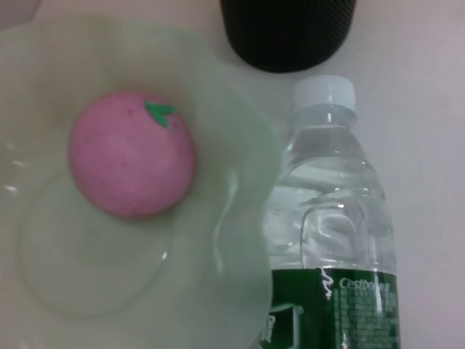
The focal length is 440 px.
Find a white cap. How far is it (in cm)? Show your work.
Location: (318, 90)
Opposite edges: (294, 93), (354, 93)
Apparent span = 354 - 294 = 60 px
True span ≈ 3.0 cm
Distance from the camera = focal length · true span / apparent span = 440 · 3.0 / 60 = 22.0 cm
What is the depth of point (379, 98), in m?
0.26
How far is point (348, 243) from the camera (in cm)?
17.8
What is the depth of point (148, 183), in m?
0.21
